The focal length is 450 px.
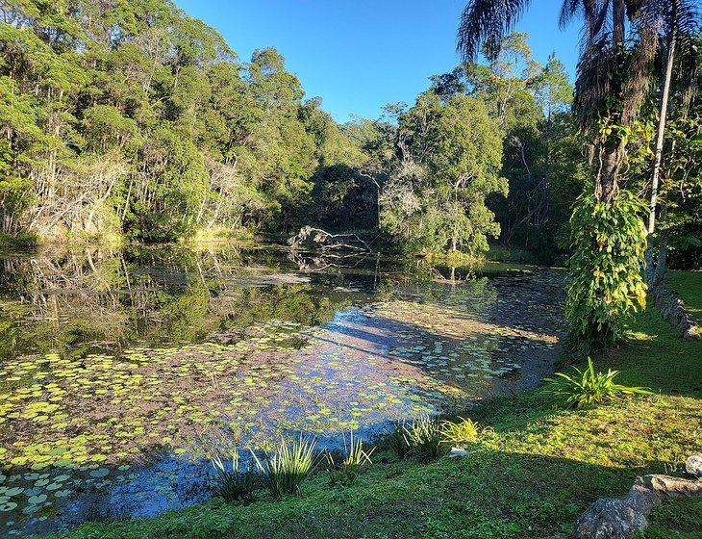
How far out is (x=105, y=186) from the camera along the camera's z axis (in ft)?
101

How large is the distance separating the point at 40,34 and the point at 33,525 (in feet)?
103

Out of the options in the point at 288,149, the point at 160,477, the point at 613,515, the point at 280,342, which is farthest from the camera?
the point at 288,149

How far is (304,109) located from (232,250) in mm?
30675

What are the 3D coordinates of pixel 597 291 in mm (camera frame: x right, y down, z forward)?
(4470, 392, 8195)

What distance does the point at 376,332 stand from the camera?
12172 millimetres

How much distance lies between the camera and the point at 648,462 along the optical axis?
153 inches

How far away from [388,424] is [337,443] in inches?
37.5

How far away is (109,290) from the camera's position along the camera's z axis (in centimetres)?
1564

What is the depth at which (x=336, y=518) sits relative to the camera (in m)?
3.35

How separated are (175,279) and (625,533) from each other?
61.7 feet

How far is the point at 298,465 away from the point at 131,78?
33.7 metres

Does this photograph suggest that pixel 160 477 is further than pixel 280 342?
No

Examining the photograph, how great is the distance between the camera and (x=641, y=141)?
9180mm

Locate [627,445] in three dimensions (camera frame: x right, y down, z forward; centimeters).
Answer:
(256, 162, 418)

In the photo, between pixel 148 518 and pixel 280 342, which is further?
pixel 280 342

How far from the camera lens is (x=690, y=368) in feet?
21.8

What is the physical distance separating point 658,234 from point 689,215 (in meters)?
1.17

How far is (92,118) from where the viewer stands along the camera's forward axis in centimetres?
2867

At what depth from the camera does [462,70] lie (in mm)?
44125

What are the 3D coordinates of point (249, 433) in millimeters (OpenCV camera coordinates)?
(-1364, 2205, 6082)

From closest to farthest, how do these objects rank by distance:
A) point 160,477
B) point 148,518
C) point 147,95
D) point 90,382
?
point 148,518, point 160,477, point 90,382, point 147,95
